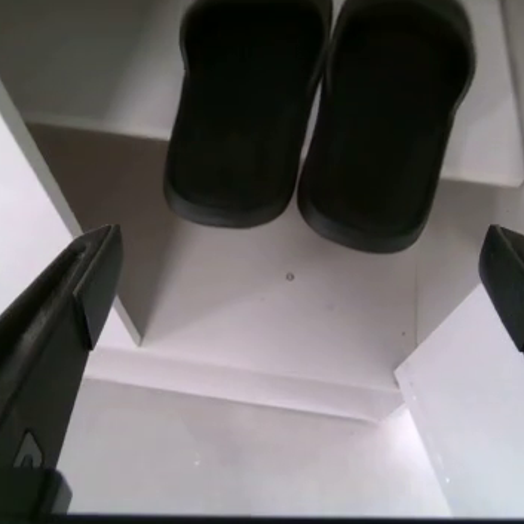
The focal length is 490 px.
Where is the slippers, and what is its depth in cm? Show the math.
Position in the image: (324, 122)
Opposite edges: (319, 99), (449, 137)
Size in pixels = √((449 - 319)² + (137 - 99)²) = 135 px
True size ≈ 7.6 cm
Depth = focal length × true size / size in pixels = 490 × 7.6 / 135 = 27.6 cm
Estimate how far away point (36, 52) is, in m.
0.309
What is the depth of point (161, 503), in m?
0.544
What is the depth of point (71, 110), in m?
0.291
